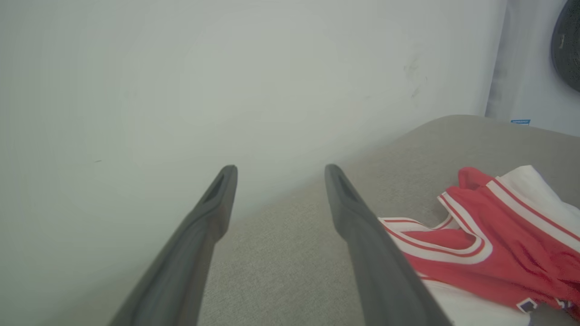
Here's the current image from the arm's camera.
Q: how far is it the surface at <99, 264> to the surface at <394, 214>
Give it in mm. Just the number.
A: 613
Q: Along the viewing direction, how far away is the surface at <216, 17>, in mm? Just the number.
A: 420
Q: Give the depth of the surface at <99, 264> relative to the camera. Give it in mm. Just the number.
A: 470
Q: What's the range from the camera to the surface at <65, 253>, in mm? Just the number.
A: 433
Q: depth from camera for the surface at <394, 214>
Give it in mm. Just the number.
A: 339
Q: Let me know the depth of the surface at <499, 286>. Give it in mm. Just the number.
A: 197
